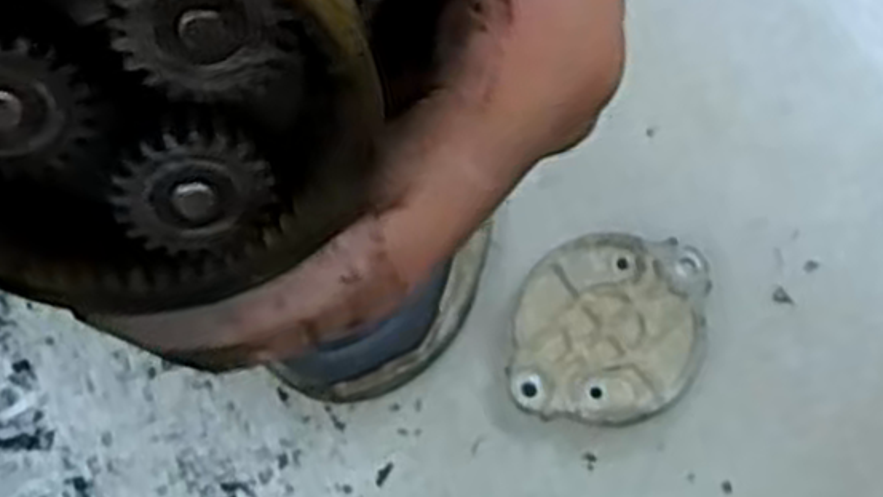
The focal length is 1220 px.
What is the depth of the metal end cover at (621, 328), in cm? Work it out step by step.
Opposite edges: (511, 328), (705, 328)
True size ≈ 6.9 cm
Size in pixels = 705 - 511 = 194 px
Distance from the camera = focal length · true size / size in pixels = 1220 · 6.9 / 194 = 43.4 cm
